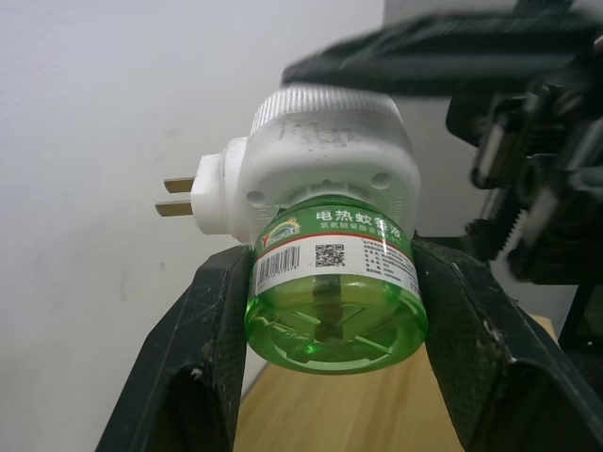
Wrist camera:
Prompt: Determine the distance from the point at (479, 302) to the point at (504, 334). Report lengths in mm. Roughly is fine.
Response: 7 mm

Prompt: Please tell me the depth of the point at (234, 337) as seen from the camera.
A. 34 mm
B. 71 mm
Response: B

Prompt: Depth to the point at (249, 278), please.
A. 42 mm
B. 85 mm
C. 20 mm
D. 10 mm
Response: B

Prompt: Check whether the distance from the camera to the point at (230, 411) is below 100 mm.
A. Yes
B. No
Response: A

